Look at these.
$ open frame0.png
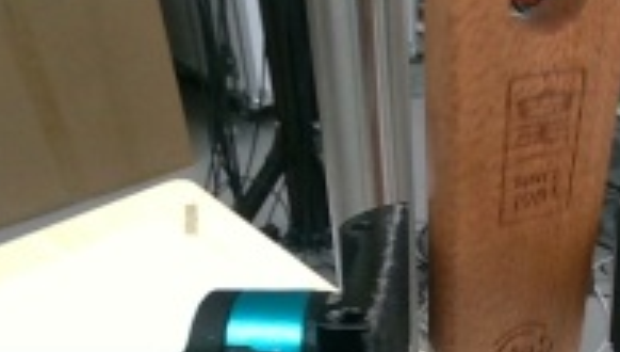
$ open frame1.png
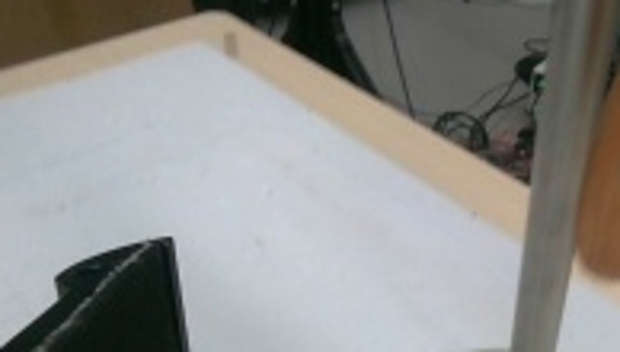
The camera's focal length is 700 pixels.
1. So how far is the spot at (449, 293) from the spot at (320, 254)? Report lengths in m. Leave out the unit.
0.09
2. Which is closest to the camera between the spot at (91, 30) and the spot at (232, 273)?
spot at (232, 273)
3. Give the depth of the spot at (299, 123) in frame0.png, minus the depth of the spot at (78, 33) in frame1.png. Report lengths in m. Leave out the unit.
-0.44
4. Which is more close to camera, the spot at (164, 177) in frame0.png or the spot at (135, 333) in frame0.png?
spot at (135, 333) in frame0.png
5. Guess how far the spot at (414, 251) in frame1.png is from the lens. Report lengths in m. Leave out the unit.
0.45
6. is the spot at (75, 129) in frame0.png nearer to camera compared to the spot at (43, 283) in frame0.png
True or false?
false
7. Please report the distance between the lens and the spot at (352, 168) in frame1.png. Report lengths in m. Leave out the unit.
0.54
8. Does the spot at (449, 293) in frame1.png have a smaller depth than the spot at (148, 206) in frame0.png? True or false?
true
